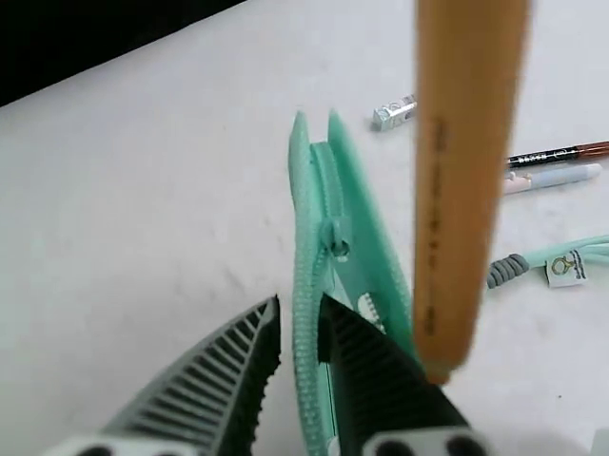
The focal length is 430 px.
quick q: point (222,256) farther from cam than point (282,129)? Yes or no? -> No
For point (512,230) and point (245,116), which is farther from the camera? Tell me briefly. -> I think point (245,116).
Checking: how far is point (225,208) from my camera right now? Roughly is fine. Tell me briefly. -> About 14 inches.
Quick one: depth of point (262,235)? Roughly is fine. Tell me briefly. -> Approximately 14 inches.
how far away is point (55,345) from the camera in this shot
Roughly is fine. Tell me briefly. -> 13 inches from the camera.
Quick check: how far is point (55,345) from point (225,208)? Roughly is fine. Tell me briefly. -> Just about 6 inches.
